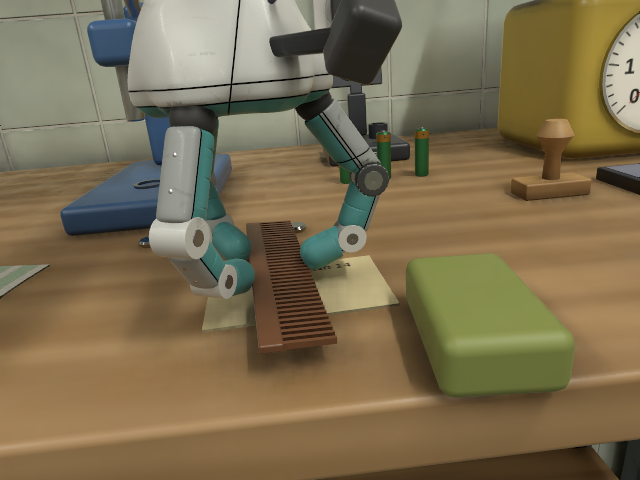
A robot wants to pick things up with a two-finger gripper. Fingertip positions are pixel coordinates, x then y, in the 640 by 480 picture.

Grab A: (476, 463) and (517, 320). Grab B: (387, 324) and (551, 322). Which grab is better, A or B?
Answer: B

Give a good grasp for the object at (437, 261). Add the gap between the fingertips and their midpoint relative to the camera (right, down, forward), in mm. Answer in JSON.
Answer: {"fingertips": [[389, 349], [578, 347]], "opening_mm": 74, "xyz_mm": [65, 44, 189]}

